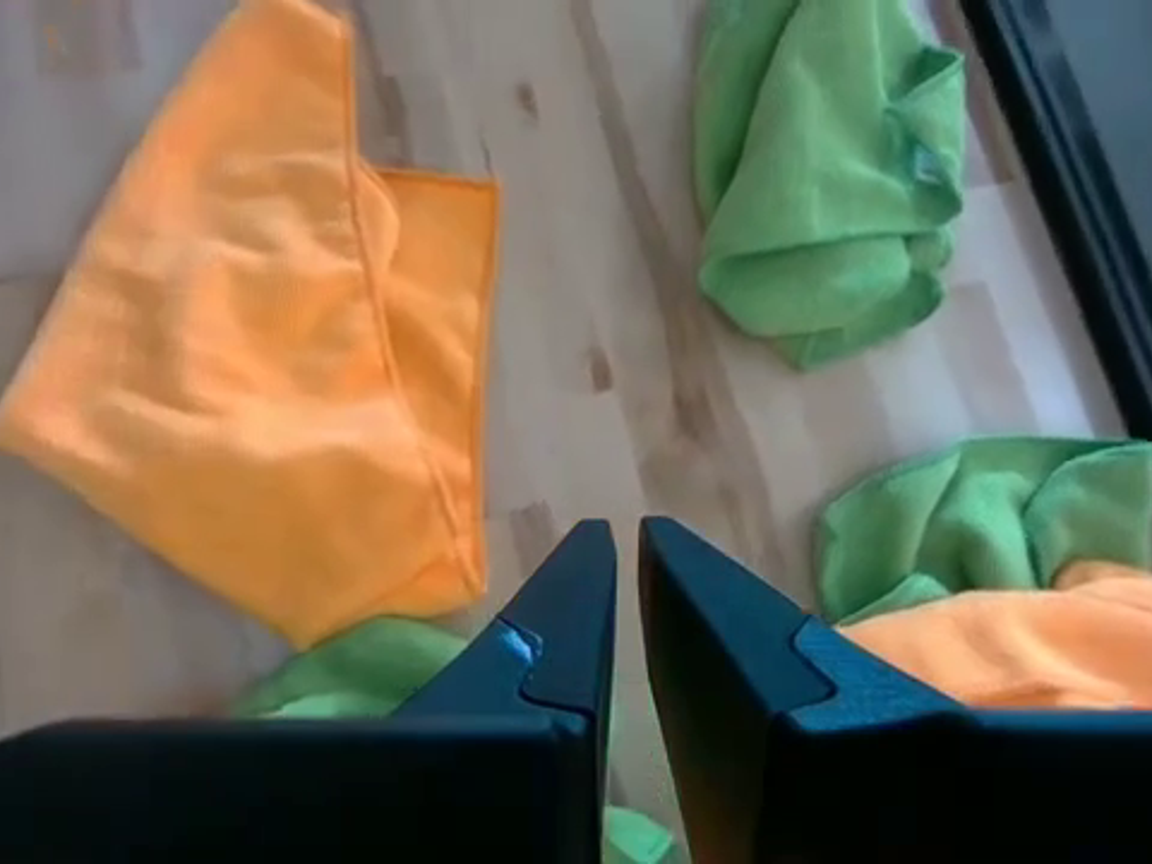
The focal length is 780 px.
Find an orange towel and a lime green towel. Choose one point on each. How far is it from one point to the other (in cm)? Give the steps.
Orange towel: pixel (243, 397), depth ≈ 30.5 cm
Lime green towel: pixel (361, 673), depth ≈ 30.1 cm
Gap across the image ≈ 11.7 cm
Depth gap = 30.5 − 30.1 = 0.4 cm
Total distance = √(gap across the image² + depth gap²) = √(11.7² + 0.4²) = 11.7 cm
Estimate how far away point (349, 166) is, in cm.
34.4
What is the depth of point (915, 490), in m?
0.36
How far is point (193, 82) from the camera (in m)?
0.34
